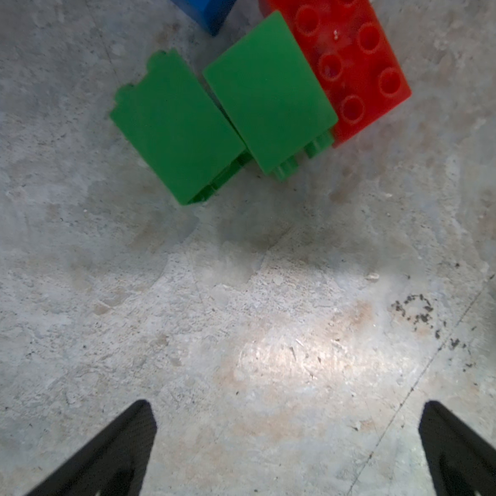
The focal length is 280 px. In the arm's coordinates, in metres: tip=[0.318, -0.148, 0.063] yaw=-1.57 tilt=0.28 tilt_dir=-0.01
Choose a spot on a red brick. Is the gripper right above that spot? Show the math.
Red brick: pixel (349, 66)
Where the gripper would land: (286, 331)
Gap right in the picture ≈ 0.025 m
Gap up in the picture ≈ 0.111 m
Picture right, in the arm's axes = (cos(yaw), sin(yaw)) = (cos(-1.57), sin(-1.57)) = (0.001, -1.000)
Picture up, in the arm's axes = (-sin(yaw), cos(yaw)) = (1.000, 0.001)
Move = gap right × picture right + gap up × picture up = 0.025 × (0.001, -1.000) + 0.111 × (1.000, 0.001) = (0.111, -0.025) m
New position = tip + move = (0.318, -0.148) + (0.111, -0.025) = (0.429, -0.173) m
Distance to move = √(0.111² + (-0.025)²) = 0.114 m
Lined up (within 0.02 m)? 0.114 ≥ 0.02, so no
